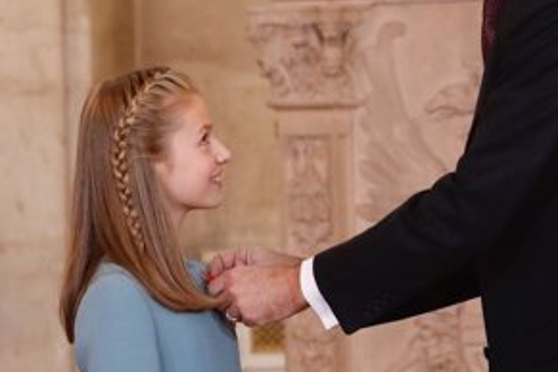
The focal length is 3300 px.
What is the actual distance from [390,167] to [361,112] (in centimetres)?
16

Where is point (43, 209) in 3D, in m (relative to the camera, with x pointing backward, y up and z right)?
(-9.89, -0.07, -0.71)

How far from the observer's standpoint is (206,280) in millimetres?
5237

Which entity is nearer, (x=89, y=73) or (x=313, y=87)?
(x=313, y=87)

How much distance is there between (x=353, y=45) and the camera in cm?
830

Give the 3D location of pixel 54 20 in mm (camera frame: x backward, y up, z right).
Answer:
(-9914, 498, -674)

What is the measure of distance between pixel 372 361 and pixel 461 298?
9.25ft

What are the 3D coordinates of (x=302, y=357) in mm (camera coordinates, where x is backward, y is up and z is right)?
(-8314, -433, 58)

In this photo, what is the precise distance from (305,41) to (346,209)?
435 millimetres

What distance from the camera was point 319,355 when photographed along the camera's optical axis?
8.29 meters

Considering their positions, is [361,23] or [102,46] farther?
[102,46]

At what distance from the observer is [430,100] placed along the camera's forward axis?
8265mm

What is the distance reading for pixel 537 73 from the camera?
489 cm

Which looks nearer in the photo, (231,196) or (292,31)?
(292,31)

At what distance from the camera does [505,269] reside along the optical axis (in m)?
4.97

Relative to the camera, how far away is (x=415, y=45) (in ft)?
27.2

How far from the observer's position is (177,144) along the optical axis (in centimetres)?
508

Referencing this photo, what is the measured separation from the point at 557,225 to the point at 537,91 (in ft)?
0.66

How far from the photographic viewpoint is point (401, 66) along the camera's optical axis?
8289 millimetres

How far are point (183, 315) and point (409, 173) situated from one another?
336 cm

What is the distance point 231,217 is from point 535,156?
637 centimetres
